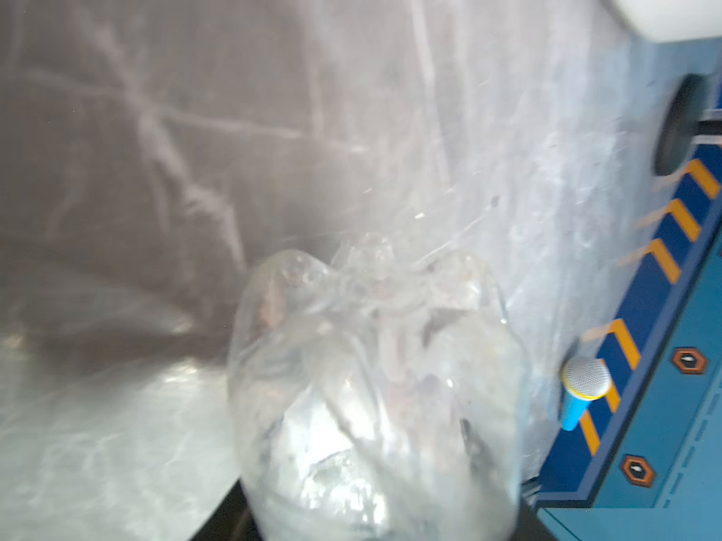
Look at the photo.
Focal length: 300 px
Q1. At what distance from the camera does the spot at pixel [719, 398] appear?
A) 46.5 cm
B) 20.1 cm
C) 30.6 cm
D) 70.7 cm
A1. A

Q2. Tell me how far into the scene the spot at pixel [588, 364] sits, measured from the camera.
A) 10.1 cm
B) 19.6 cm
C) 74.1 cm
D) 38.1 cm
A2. D

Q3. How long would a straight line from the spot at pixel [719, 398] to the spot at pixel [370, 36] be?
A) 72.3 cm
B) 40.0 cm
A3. A

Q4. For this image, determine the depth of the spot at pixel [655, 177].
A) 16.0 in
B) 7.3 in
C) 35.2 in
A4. A

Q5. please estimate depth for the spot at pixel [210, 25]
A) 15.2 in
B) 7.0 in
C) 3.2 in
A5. C

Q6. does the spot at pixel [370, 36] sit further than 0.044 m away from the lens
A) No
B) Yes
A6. B

